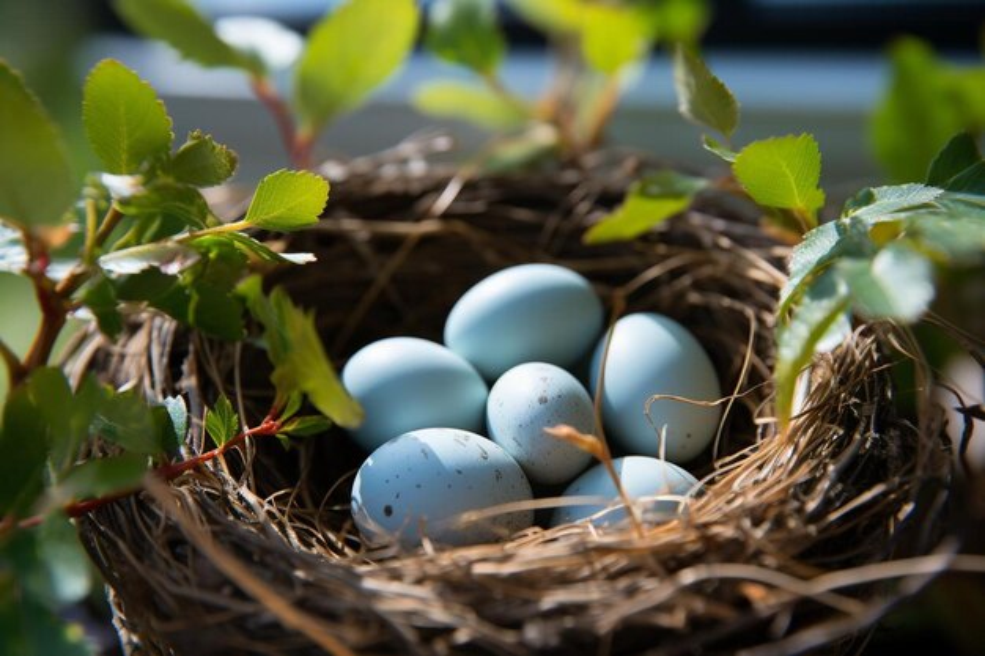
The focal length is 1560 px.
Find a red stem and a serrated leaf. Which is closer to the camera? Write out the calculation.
Red stem: pixel (161, 474), depth ≈ 24.1 cm
Serrated leaf: pixel (806, 334), depth ≈ 21.8 cm
Comparison: 21.8 < 24.1
Answer: serrated leaf
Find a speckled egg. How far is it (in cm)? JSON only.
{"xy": [438, 490], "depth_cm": 25.4}
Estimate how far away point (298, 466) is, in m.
0.295
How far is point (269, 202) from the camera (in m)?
0.237
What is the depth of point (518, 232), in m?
0.327
